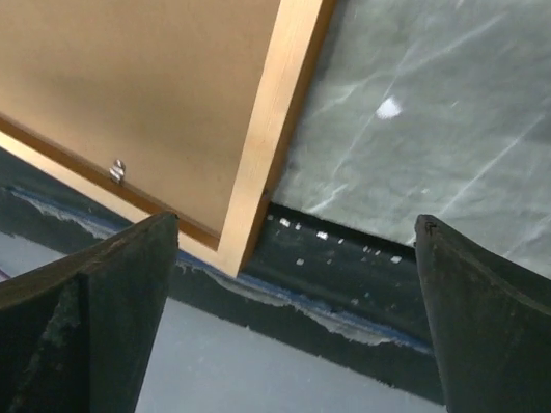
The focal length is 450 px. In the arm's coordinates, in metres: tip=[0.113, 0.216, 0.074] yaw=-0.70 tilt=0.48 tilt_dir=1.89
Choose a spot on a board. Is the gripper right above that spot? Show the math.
Board: at (107, 38)
Spot straight below the gripper: (360, 123)
Gap right in the image ≈ -0.126 m
Gap up in the image ≈ 0.024 m
Image right, in the arm's axes = (cos(yaw), sin(yaw)) = (cos(-0.70), sin(-0.70)) = (0.765, -0.644)
Image up, in the arm's axes = (-sin(yaw), cos(yaw)) = (0.644, 0.765)
Move = gap right × image right + gap up × image up = -0.126 × (0.765, -0.644) + 0.024 × (0.644, 0.765) = (-0.081, 0.100) m
Goal = tip + move = (0.113, 0.216) + (-0.081, 0.100) = (0.032, 0.316) m
Distance to move = √((-0.081)² + 0.100²) = 0.129 m
Lined up (within 0.02 m)? 0.129 ≥ 0.02, so no
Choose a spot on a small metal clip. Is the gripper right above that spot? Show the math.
Small metal clip: at (118, 169)
Spot straight below the gripper: (360, 123)
Gap right in the image ≈ -0.140 m
Gap up in the image ≈ -0.055 m
Image right, in the arm's axes = (cos(yaw), sin(yaw)) = (cos(-0.70), sin(-0.70)) = (0.765, -0.644)
Image up, in the arm's axes = (-sin(yaw), cos(yaw)) = (0.644, 0.765)
Move = gap right × image right + gap up × image up = -0.140 × (0.765, -0.644) + (-0.055) × (0.644, 0.765) = (-0.143, 0.048) m
Goal = tip + move = (0.113, 0.216) + (-0.143, 0.048) = (-0.030, 0.264) m
Distance to move = √((-0.143)² + 0.048²) = 0.151 m
Lined up (within 0.02 m)? 0.151 ≥ 0.02, so no
